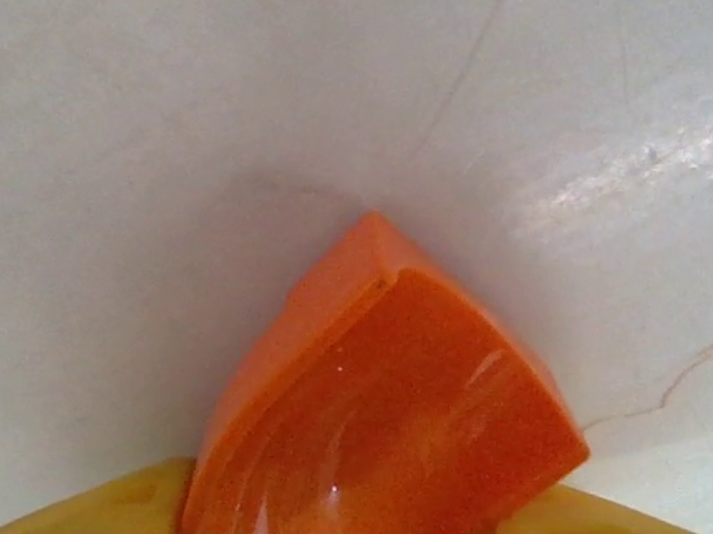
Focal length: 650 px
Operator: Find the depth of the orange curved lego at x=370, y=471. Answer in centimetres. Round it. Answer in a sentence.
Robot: The estimated depth of the orange curved lego at x=370, y=471 from the camera is 7 cm.
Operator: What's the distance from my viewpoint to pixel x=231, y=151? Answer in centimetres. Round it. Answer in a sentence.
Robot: The z-distance from the camera to pixel x=231, y=151 is 8 cm.
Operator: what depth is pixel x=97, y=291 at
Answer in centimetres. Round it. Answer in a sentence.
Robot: The camera sees pixel x=97, y=291 at a depth of 8 cm.
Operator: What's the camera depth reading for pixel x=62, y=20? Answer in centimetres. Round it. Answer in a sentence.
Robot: The distance from the camera to pixel x=62, y=20 is 7 cm.
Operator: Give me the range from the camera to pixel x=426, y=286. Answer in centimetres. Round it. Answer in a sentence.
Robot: The camera sees pixel x=426, y=286 at a depth of 7 cm.
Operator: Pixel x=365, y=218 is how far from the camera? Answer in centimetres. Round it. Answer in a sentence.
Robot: Pixel x=365, y=218 lies at roughly 8 cm from the camera.
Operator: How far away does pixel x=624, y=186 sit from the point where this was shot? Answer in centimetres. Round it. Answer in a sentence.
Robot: The camera sees pixel x=624, y=186 at a depth of 8 cm.
